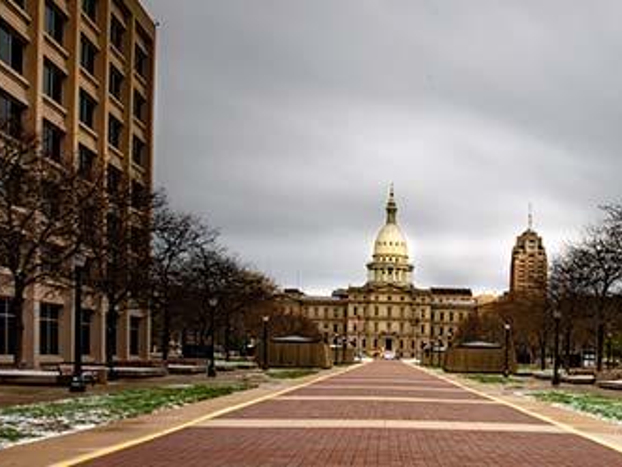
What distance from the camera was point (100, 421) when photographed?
62.7ft

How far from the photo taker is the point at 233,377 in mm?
47989

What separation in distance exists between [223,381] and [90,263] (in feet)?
32.4

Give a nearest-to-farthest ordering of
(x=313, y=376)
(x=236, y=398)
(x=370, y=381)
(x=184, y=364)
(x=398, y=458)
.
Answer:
(x=398, y=458)
(x=236, y=398)
(x=370, y=381)
(x=313, y=376)
(x=184, y=364)

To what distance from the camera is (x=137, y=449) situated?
46.2 ft

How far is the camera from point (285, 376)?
169ft

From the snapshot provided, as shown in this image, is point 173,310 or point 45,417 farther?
point 173,310

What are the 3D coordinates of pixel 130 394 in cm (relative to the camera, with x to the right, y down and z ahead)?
(-479, 434, 2957)

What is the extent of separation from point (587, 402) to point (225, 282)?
42.0m

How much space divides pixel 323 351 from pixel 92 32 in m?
27.4

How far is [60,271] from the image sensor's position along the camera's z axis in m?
41.5

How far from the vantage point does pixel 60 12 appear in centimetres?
5872

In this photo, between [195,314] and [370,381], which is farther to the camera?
[195,314]

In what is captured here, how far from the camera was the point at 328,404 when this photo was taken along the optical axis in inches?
980

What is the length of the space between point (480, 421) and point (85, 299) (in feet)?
155

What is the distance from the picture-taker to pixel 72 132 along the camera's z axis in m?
59.3

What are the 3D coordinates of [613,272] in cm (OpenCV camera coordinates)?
(1377, 181, 4698)

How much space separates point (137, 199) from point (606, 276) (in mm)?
21419

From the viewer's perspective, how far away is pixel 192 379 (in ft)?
150

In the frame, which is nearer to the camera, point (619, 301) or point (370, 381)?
point (370, 381)

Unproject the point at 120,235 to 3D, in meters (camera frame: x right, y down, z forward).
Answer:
(-7.93, 0.08, 46.58)

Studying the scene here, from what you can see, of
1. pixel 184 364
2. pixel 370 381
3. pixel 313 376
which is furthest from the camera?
pixel 184 364

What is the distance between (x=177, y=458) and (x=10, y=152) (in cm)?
2312
